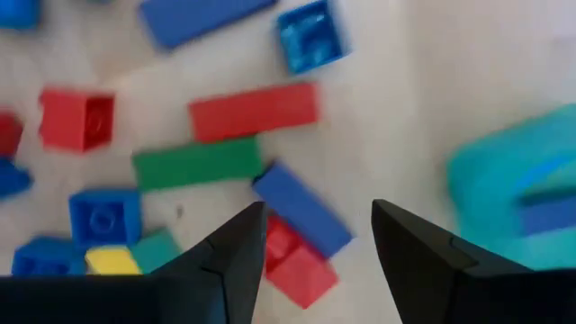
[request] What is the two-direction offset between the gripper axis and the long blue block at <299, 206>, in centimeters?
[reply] In the end effector's frame, pointing the fingers straight at the long blue block at <299, 206> calls for a shift of 0.5 cm to the left and 3.7 cm down.
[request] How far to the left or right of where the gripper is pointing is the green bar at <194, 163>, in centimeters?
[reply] From here, 6.7 cm to the left.
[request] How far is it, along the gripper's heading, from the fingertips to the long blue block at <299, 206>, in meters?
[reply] Around 0.071 m to go.
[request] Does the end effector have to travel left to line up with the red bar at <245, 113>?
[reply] Yes.
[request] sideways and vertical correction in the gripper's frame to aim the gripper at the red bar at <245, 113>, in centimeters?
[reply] The in-plane displacement from the gripper axis to the red bar at <245, 113> amounts to 3.6 cm to the left and 2.3 cm up.
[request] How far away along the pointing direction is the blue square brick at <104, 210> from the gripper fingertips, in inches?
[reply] It's 2.1 in.
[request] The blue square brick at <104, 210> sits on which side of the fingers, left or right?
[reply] It's left for the blue square brick at <104, 210>.
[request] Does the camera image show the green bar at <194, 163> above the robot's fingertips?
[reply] Yes.
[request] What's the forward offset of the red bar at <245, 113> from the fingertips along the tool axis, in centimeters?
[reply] Roughly 7.3 cm.
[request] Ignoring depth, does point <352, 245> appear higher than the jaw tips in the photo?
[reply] No.
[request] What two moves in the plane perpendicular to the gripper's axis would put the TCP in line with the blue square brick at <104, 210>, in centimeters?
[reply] It's 11.9 cm to the left and 3.0 cm down.
